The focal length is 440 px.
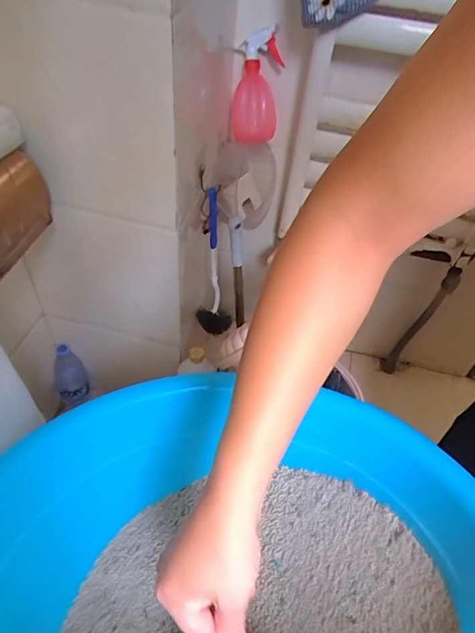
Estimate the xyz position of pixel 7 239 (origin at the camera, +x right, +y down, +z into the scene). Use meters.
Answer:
(-0.316, -0.105, 0.608)

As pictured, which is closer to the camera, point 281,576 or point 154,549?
point 281,576

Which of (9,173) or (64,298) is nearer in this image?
(9,173)

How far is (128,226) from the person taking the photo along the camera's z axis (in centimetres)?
73.9

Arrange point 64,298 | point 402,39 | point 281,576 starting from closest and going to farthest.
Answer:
point 281,576
point 402,39
point 64,298

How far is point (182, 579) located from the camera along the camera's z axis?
0.297 meters

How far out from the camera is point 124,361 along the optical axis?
48.20 inches

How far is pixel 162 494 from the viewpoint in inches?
20.93

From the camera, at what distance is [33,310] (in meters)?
0.936

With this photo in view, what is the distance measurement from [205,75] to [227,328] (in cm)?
52.8

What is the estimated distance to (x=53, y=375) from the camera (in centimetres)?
108.7

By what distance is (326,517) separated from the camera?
46.3 cm

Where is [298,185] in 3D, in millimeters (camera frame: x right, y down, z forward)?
(128, -278, 933)

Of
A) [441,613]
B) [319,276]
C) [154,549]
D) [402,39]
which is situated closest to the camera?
[319,276]

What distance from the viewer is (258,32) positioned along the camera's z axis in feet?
2.808

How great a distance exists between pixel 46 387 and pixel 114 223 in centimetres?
54.8

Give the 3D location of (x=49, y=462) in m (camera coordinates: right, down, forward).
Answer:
(-0.188, 0.146, 0.440)

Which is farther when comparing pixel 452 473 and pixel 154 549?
pixel 154 549

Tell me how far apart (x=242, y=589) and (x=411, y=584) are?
0.184 metres

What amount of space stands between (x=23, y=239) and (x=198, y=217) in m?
0.336

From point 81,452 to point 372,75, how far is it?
0.788 metres

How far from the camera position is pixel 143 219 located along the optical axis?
0.733 metres

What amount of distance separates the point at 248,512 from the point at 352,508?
0.203 m
